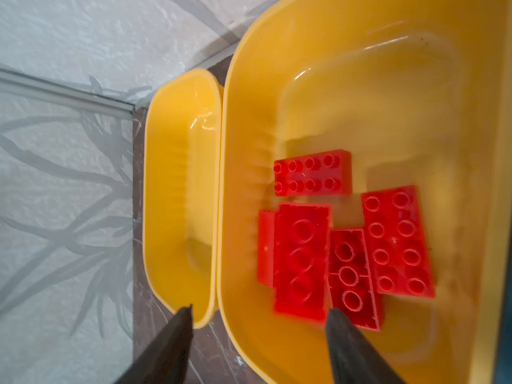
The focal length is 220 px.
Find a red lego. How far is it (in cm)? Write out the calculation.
Pixel: (319, 173)
Edges: (274, 174), (351, 171)
Size in the image = sqrt((351 - 274)^2 + (174 - 171)^2) = 77 px
Actual size ≈ 6.4 cm
Depth = focal length * actual size / size in the image = 220 * 6.4 / 77 = 18.3 cm
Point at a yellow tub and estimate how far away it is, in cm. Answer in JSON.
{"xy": [396, 82], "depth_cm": 14.9}
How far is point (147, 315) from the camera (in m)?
0.460
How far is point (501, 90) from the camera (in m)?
0.079
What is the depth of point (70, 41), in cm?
31.1
